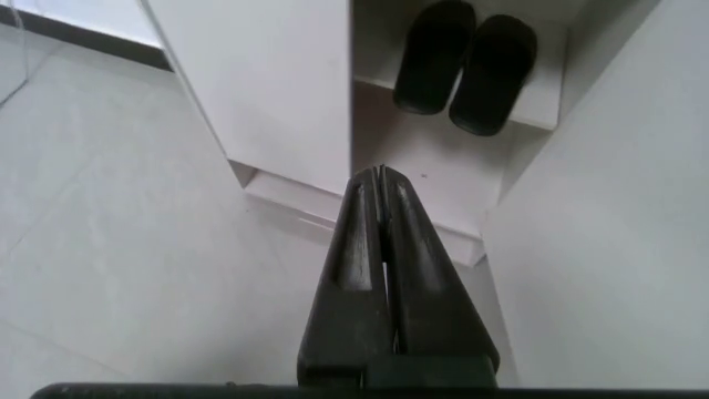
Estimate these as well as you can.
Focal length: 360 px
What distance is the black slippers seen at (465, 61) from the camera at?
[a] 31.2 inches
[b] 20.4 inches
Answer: b
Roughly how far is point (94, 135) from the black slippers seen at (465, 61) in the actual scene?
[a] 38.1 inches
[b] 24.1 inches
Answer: a
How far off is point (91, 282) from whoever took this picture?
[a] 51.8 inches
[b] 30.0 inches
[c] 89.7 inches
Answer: b
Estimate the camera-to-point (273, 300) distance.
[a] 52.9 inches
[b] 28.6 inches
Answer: b
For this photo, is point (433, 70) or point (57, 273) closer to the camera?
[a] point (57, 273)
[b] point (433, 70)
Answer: b
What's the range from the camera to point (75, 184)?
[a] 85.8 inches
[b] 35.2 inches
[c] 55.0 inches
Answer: b
